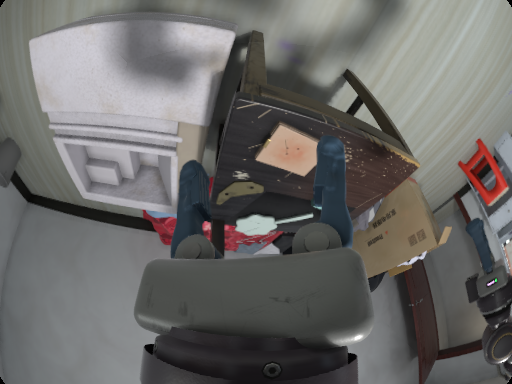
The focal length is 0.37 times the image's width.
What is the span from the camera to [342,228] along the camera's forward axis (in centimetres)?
6.7

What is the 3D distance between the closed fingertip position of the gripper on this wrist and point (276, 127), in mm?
145

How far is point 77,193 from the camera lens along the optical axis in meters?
1.010

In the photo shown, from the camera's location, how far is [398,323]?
1.448 metres

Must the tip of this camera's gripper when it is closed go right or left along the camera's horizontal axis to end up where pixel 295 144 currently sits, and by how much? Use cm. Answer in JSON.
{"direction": "right", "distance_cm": 5.5}

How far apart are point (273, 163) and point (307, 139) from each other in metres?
0.067

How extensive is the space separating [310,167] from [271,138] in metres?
0.094

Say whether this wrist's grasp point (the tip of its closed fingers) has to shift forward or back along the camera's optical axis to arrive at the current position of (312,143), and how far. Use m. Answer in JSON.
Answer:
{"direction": "forward", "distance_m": 0.146}

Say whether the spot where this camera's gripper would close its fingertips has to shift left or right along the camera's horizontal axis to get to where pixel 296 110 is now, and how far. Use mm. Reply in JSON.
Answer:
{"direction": "right", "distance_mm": 53}

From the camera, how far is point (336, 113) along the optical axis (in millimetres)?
288

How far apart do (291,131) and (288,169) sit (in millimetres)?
78

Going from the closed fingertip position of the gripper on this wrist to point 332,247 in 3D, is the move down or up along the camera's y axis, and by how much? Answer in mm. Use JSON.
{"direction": "down", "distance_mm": 40}

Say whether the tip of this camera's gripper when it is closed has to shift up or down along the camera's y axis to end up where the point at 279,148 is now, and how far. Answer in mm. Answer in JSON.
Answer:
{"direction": "up", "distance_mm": 43}

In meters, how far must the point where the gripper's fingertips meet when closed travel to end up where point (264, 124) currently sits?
0.148

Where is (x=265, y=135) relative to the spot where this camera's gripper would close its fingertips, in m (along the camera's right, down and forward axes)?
(0.012, -0.061, 0.145)

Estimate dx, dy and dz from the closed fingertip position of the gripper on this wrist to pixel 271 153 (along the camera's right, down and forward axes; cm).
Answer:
(2.1, -3.6, 15.8)

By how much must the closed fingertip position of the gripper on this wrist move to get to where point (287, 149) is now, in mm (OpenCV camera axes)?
(45, -42, 153)

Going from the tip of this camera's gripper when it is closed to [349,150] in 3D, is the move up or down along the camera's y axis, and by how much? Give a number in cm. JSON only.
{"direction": "up", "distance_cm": 5.1}

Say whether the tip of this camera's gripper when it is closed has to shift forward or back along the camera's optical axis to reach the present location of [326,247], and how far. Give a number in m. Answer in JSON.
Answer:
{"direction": "back", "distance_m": 0.060}

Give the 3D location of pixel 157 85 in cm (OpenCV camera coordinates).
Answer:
(-20.7, -22.3, 31.9)
